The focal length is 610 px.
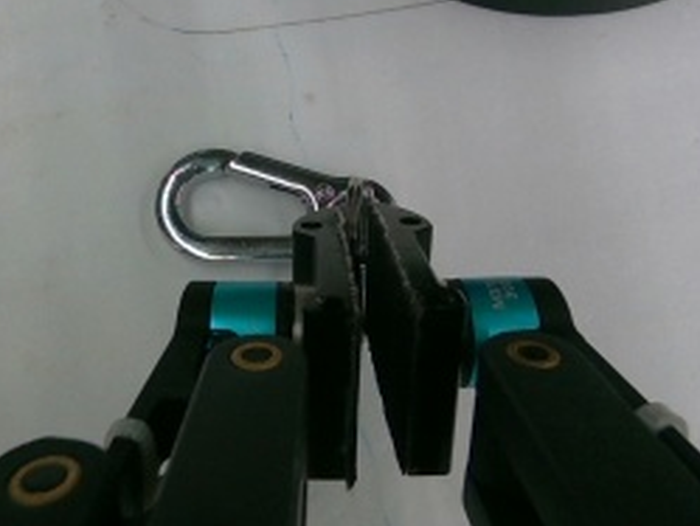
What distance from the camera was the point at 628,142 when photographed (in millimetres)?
142

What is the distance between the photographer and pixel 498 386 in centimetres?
6.6

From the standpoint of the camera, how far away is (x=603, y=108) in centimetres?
14.2

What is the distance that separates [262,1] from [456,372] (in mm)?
98

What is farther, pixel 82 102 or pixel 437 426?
pixel 82 102

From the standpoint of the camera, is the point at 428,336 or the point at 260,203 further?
the point at 260,203

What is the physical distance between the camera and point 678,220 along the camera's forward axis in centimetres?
14.1

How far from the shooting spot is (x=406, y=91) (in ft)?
0.45

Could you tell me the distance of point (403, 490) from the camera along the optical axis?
12.5cm

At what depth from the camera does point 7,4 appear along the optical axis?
12.6 cm

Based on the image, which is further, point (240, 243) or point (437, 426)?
point (240, 243)

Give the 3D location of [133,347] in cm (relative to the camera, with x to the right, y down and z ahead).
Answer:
(-4.4, 1.7, 12.0)

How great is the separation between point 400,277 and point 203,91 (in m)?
0.07

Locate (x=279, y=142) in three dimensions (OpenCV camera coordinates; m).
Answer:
(-0.015, -0.026, 0.130)

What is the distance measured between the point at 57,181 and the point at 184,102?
0.103 feet

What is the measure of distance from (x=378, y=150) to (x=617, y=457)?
8.9 cm

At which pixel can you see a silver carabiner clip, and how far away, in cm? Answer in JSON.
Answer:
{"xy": [223, 198], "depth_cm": 12.7}

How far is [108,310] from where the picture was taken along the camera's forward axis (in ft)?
0.40
